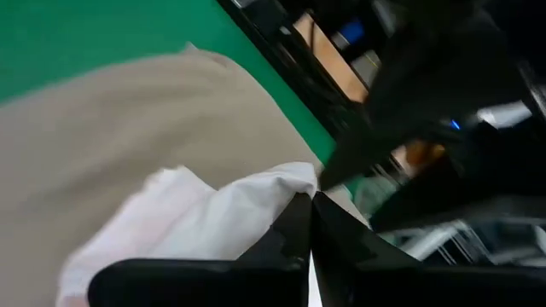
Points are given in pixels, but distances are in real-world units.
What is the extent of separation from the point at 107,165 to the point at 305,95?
11.54 inches

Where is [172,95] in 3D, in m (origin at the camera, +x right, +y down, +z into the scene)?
(-0.066, -0.039, 0.177)

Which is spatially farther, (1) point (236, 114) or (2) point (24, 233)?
(1) point (236, 114)

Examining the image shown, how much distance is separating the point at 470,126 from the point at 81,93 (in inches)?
7.83

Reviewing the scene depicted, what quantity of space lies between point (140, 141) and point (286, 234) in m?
0.122

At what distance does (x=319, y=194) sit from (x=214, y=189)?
98 millimetres

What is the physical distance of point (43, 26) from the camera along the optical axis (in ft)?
0.713

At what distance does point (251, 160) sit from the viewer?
20.9 centimetres

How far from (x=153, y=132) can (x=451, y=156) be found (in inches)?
6.30

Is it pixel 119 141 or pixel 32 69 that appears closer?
pixel 119 141

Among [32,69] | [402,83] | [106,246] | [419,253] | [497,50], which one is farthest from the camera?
[419,253]

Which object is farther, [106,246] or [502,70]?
[106,246]

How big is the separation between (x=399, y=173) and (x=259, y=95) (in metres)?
0.287

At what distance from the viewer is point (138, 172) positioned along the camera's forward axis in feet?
0.499

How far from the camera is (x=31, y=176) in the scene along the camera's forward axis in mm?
125

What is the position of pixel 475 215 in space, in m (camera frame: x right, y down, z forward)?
(0.083, 0.025, 0.114)

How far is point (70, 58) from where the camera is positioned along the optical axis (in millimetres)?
222

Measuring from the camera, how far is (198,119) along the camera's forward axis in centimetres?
18.7

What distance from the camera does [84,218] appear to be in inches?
5.14

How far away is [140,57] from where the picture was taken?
0.261 meters

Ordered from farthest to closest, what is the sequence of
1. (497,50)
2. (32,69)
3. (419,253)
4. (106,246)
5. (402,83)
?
(419,253)
(32,69)
(106,246)
(402,83)
(497,50)

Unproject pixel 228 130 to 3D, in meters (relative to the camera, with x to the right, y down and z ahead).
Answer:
(-0.034, -0.019, 0.202)

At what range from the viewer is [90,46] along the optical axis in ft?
0.772
